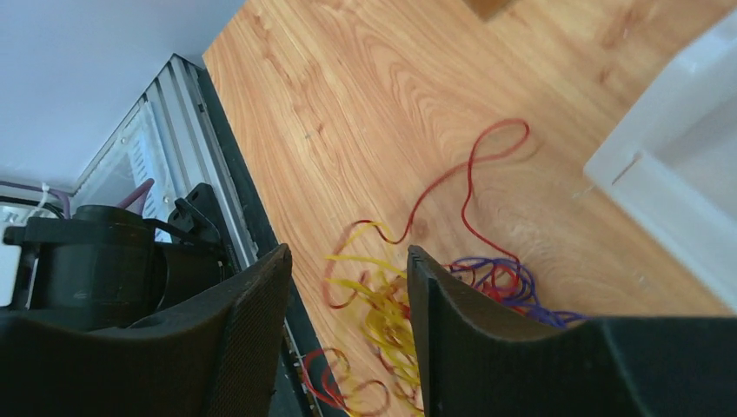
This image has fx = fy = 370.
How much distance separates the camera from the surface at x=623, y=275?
~0.192 meters
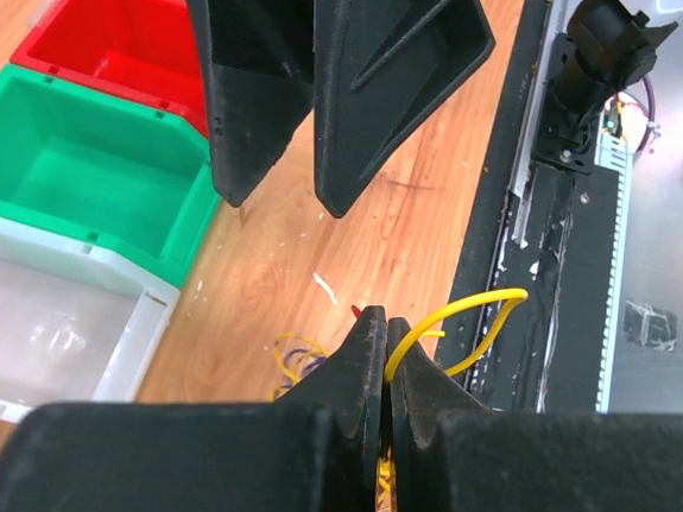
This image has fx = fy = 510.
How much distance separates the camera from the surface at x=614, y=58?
~0.459 meters
